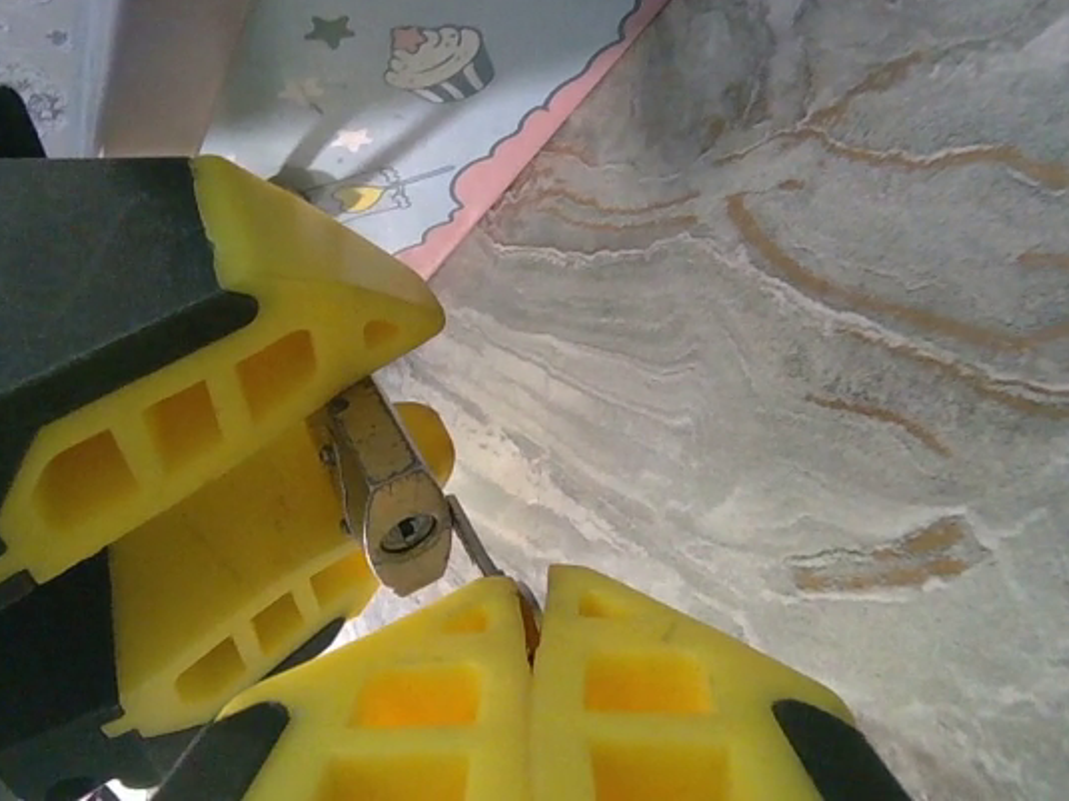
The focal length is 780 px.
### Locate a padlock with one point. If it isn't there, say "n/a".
(388, 502)

